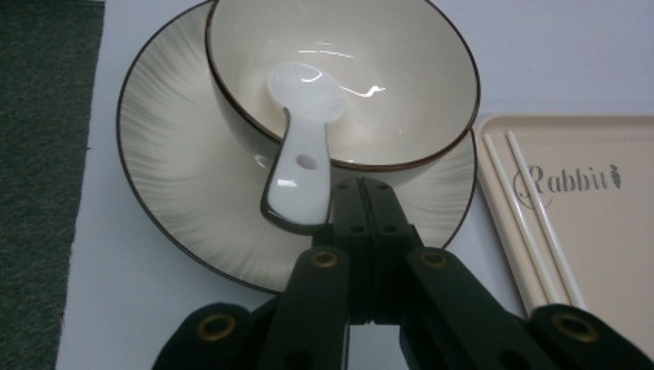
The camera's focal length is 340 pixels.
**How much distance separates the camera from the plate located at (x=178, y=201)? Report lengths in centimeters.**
15.3 cm

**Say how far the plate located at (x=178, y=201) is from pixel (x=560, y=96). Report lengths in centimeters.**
30.1 cm

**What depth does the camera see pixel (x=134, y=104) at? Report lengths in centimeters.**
15.5 cm

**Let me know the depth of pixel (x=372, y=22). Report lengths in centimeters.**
17.5 cm

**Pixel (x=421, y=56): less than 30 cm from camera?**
Yep

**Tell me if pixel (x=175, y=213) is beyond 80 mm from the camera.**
Yep

